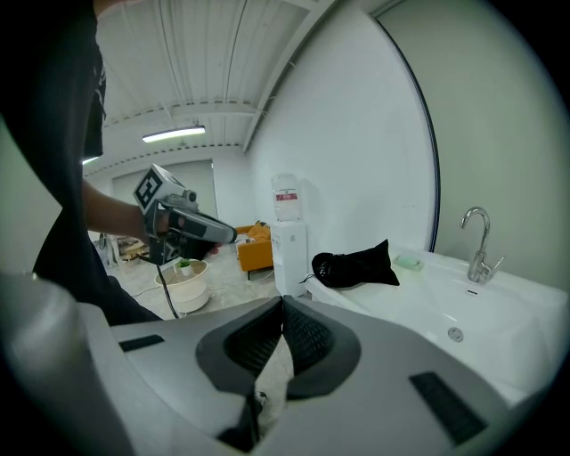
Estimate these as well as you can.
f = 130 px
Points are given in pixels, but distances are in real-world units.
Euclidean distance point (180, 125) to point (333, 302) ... 377 centimetres
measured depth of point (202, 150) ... 336 centimetres
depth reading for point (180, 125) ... 202 centimetres
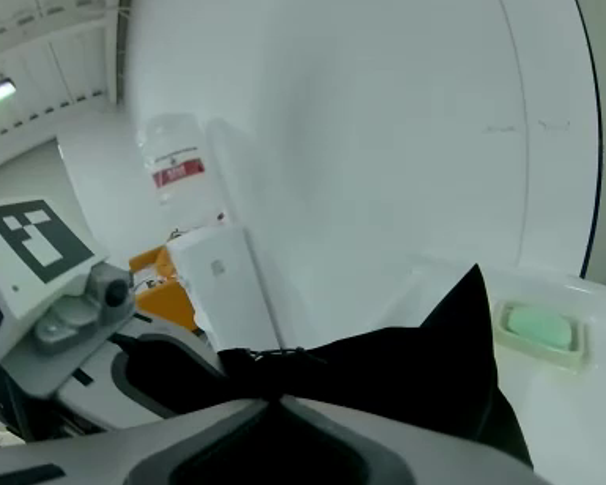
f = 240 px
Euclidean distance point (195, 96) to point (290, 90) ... 64 centimetres
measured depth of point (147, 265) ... 256 centimetres
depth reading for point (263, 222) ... 85 centimetres
